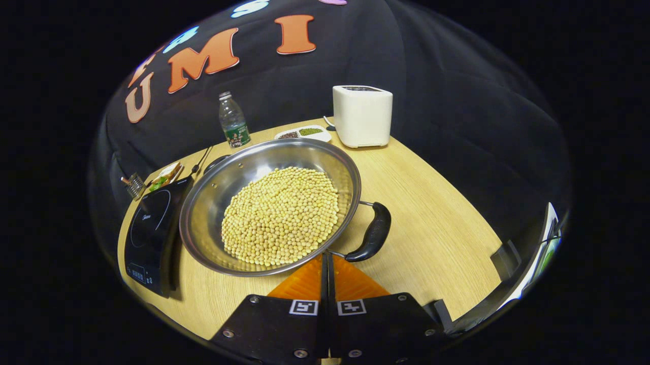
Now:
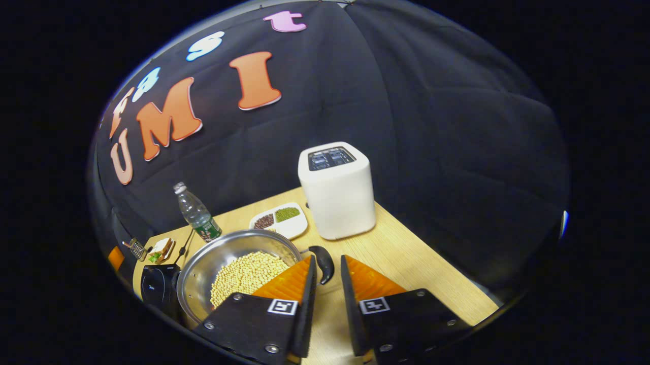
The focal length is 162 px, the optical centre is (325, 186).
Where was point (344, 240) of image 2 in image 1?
[363, 150]
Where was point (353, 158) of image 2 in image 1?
[379, 90]
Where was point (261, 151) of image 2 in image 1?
[289, 87]
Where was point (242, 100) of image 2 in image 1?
[281, 46]
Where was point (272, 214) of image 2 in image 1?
[296, 131]
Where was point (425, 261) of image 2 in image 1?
[426, 172]
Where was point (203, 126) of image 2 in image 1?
[239, 63]
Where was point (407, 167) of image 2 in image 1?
[412, 125]
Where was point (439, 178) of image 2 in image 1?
[438, 139]
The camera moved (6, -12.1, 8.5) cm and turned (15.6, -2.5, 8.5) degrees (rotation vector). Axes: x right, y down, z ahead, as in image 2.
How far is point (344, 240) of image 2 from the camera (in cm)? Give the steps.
In image 1: (363, 150)
Lens distortion: too large to triangulate
Depth by eye: about 29.1 cm
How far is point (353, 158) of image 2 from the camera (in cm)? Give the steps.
In image 1: (379, 90)
Lens distortion: too large to triangulate
Depth by eye: about 27.3 cm
